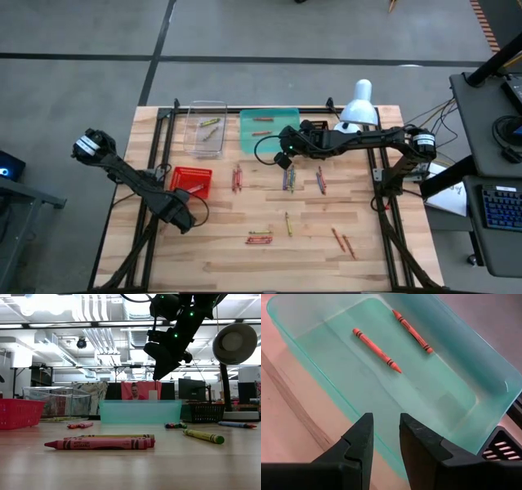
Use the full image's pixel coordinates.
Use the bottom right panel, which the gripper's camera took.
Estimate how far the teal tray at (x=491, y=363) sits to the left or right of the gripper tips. 0.143 m right
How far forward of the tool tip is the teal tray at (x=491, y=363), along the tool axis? 0.147 m
